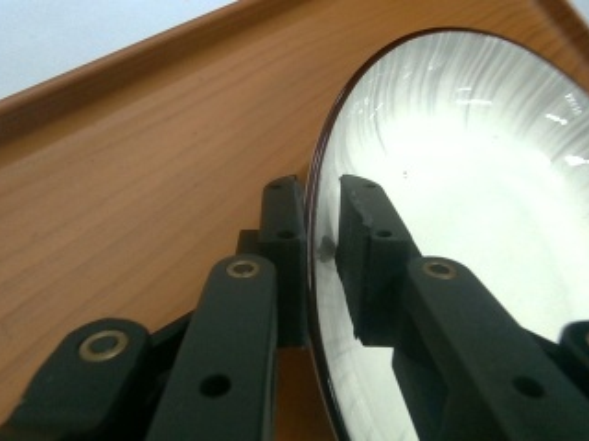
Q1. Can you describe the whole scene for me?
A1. Two dark gripper fingers close around the edge of a shiny white dish with grey streaks and a dark brown rim. The dish rests on a brown wood-grain tray with a raised edge. A pale surface is visible beyond the tray.

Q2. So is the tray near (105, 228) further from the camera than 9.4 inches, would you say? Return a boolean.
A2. false

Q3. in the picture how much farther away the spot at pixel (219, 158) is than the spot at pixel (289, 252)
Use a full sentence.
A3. Subtracting the depth of the spot at pixel (289, 252) from that of the spot at pixel (219, 158) gives 1.7 inches.

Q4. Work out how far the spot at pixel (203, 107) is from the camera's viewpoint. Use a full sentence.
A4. The spot at pixel (203, 107) appears at a camera distance of 5.1 inches.

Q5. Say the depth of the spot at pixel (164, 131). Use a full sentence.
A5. The distance from the camera to the spot at pixel (164, 131) is 4.8 inches.

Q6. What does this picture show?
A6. A black robotic gripper is holding the rim of a white, dark-edged dish that sits on a wooden tray.

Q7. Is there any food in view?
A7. No, none is visible.

